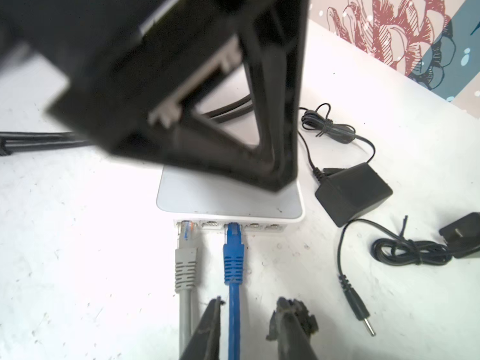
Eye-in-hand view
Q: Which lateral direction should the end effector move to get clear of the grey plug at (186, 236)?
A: Right.
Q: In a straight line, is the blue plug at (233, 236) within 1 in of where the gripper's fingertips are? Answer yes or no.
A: No.
